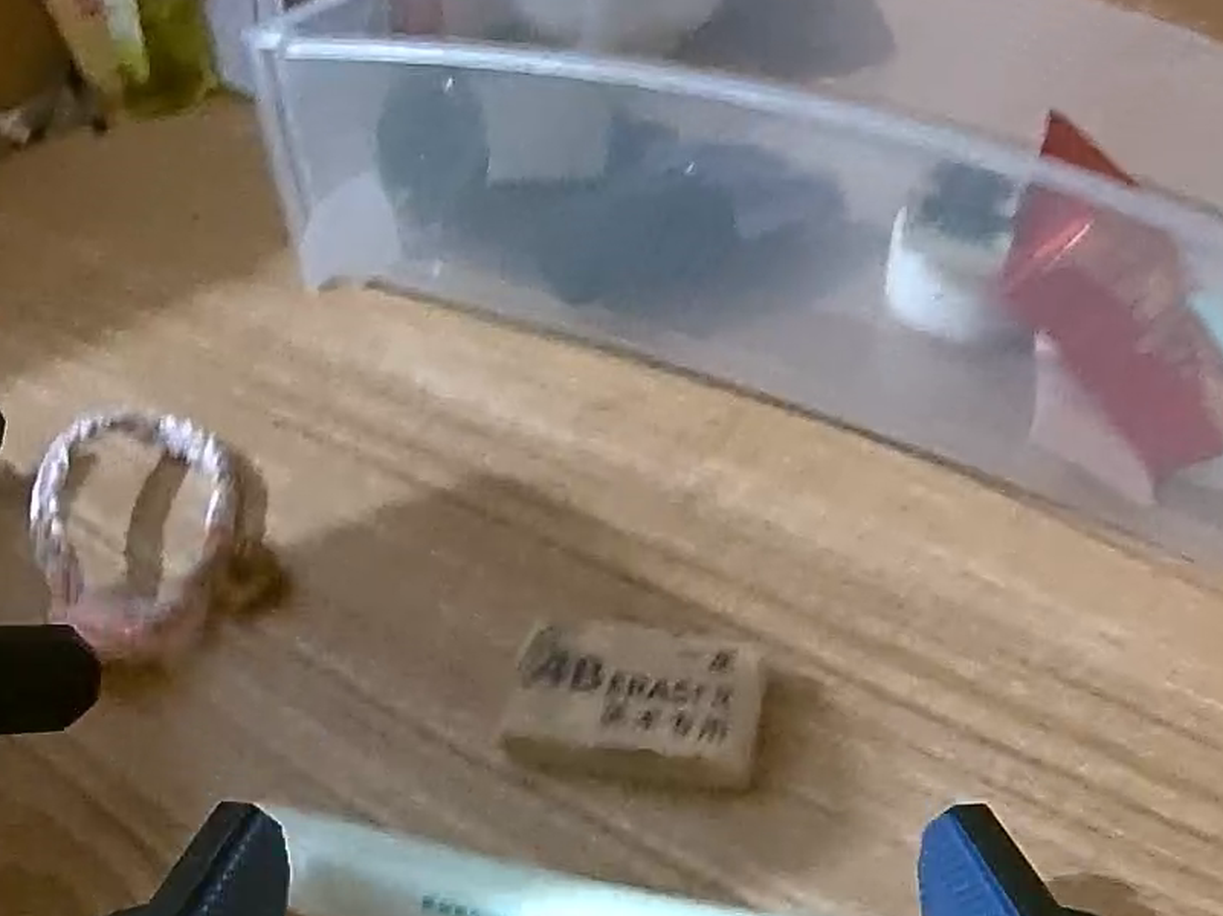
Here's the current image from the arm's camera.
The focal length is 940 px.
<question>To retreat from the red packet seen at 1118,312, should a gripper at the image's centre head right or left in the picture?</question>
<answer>left</answer>
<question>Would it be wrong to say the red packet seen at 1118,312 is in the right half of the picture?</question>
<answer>no</answer>
